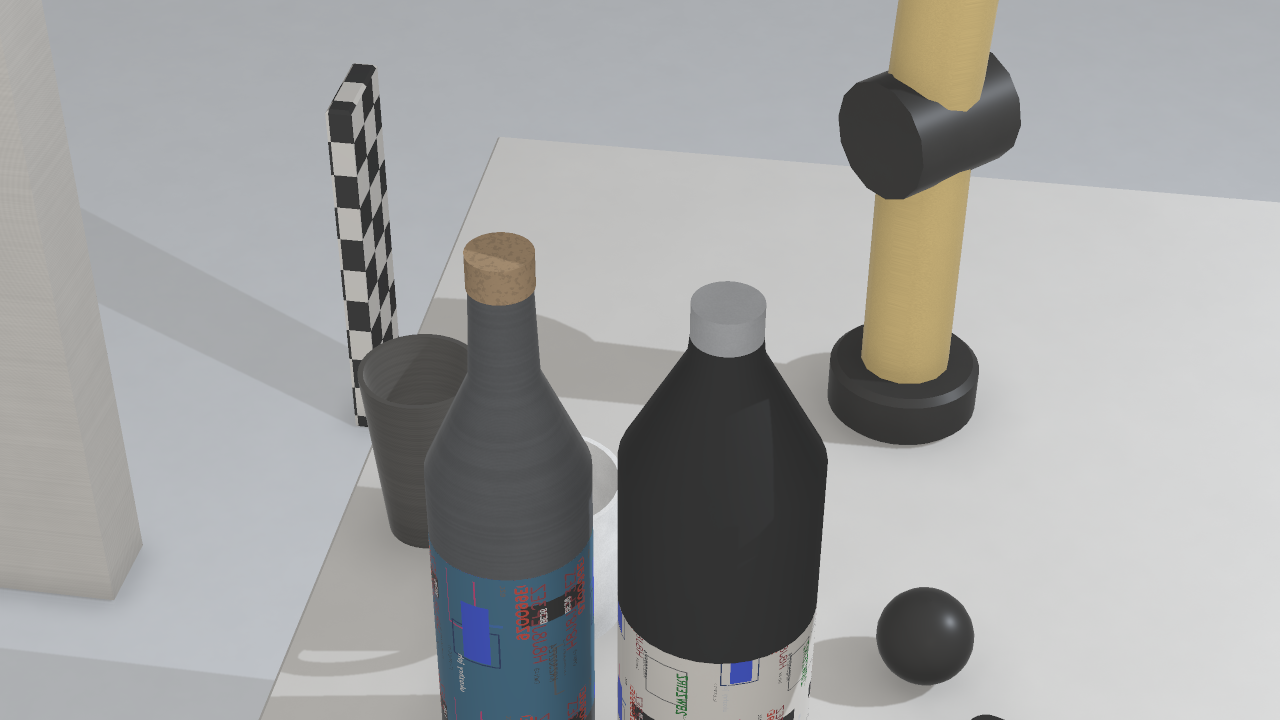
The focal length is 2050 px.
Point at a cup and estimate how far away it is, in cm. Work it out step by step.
Pixel: (408, 427)
Edge pixels: (384, 500), (420, 334)
Span in pixels = √((420 − 384)² + (500 − 334)²) = 170 px
Actual span ≈ 9.5 cm
Depth = focal length × actual span / span in pixels = 2050 × 9.5 / 170 = 114.6 cm
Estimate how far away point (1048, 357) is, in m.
1.306
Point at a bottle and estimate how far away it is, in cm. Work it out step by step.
Pixel: (510, 515)
Edge pixels: (424, 477), (591, 475)
Span in pixels = √((591 − 424)² + (477 − 475)²) = 167 px
Actual span ≈ 7.4 cm
Depth = focal length × actual span / span in pixels = 2050 × 7.4 / 167 = 90.8 cm
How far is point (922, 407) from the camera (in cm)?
121.3
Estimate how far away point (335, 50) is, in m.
3.426
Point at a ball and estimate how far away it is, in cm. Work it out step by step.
Pixel: (925, 636)
Edge pixels: (876, 636), (973, 636)
Span in pixels = 973 − 876 = 97 px
Actual span ≈ 4.9 cm
Depth = focal length × actual span / span in pixels = 2050 × 4.9 / 97 = 103.6 cm
